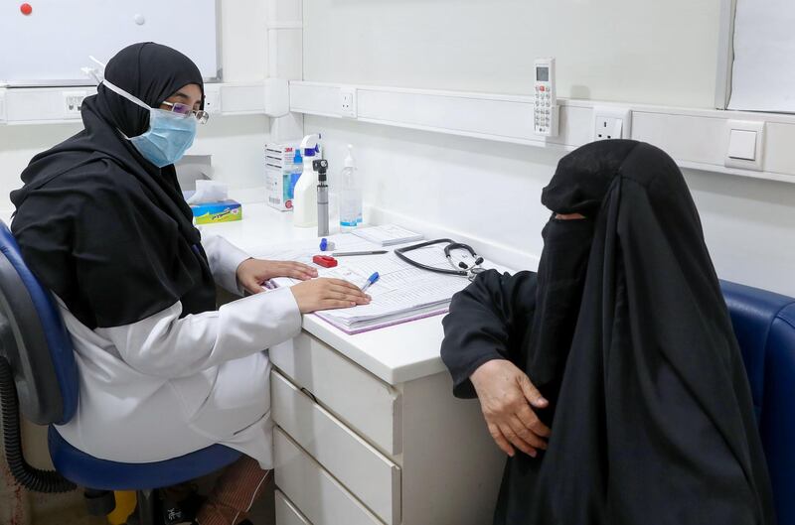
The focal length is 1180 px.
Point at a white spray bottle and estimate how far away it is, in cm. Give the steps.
Location: (306, 188)
Opposite edges: (303, 227), (310, 135)
Size in the image = sqrt((310 - 303)^2 + (227 - 135)^2) = 92 px
Physical size: about 22.2 cm
Depth = focal length * physical size / size in the image = 1180 * 22.2 / 92 = 284.7 cm
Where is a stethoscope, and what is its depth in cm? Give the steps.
Location: (447, 249)
Opposite edges: (395, 250), (485, 269)
Size in the image = sqrt((485 - 395)^2 + (269 - 250)^2) = 92 px
Physical size: about 18.7 cm
Depth = focal length * physical size / size in the image = 1180 * 18.7 / 92 = 239.8 cm
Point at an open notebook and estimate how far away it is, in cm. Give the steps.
Location: (389, 290)
Opposite edges: (257, 254), (460, 290)
Size in the image = sqrt((460 - 257)^2 + (290 - 254)^2) = 206 px
Physical size: about 40.0 cm
Depth = focal length * physical size / size in the image = 1180 * 40.0 / 206 = 229.1 cm
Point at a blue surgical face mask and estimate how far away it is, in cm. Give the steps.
Location: (161, 132)
Opposite edges: (105, 79), (184, 154)
Size in the image = sqrt((184 - 105)^2 + (154 - 79)^2) = 109 px
Physical size: about 20.7 cm
Depth = focal length * physical size / size in the image = 1180 * 20.7 / 109 = 224.1 cm
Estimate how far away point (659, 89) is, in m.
2.112
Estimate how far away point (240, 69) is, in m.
3.129
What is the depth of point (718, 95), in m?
2.007
